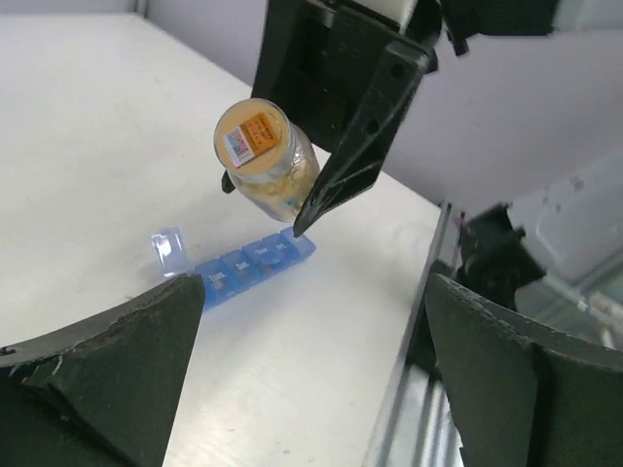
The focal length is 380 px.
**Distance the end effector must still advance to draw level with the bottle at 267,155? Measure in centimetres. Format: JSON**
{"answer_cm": 6.7}

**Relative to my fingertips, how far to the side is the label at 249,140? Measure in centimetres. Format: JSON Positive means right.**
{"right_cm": -3.1}

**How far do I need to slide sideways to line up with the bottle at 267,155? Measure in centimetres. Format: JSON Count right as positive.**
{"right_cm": -2.3}

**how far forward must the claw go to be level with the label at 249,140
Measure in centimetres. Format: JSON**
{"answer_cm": 7.3}

